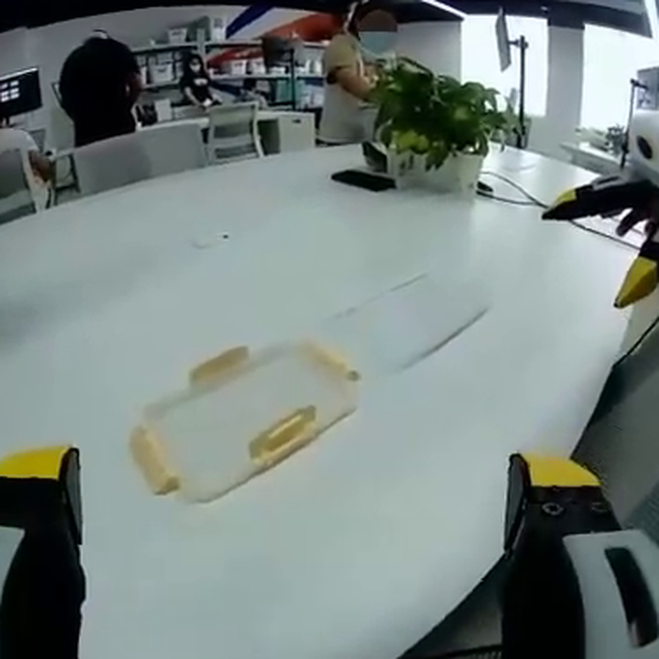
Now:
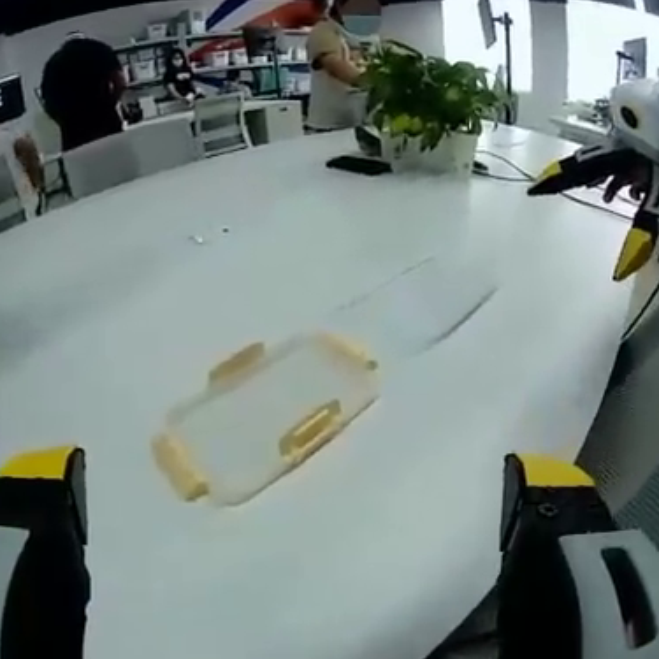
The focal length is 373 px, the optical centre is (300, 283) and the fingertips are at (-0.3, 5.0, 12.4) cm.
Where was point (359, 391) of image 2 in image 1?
[338, 400]
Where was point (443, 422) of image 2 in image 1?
[421, 437]
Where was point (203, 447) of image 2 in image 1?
[180, 444]
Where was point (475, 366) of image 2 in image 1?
[460, 384]
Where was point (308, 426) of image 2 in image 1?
[281, 430]
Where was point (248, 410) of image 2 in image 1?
[227, 411]
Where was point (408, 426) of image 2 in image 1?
[384, 438]
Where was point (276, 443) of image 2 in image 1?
[247, 445]
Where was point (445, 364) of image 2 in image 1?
[429, 380]
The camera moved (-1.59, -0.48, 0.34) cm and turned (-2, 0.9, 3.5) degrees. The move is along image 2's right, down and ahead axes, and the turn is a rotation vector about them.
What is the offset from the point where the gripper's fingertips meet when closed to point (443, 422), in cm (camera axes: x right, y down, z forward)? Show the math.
In image 1: (421, 437)
Lens distortion: too large to triangulate
Depth by eye ≈ 27.5 cm
Right of the camera ≈ 11.8 cm
Down from the camera ≈ 11.5 cm
From the fingertips = (right, down, depth) - fingertips = (11.8, 11.5, 27.5) - (-0.3, 5.0, 12.4) = (12.1, 6.5, 15.1) cm
Between the fingers? no
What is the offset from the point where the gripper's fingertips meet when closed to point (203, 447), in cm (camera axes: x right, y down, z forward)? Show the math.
In image 1: (180, 444)
Lens distortion: too large to triangulate
Depth by eye ≈ 27.0 cm
Right of the camera ≈ -7.7 cm
Down from the camera ≈ 13.1 cm
From the fingertips = (right, down, depth) - fingertips = (-7.7, 13.1, 27.0) - (-0.3, 5.0, 12.4) = (-7.4, 8.1, 14.6) cm
Between the fingers? no
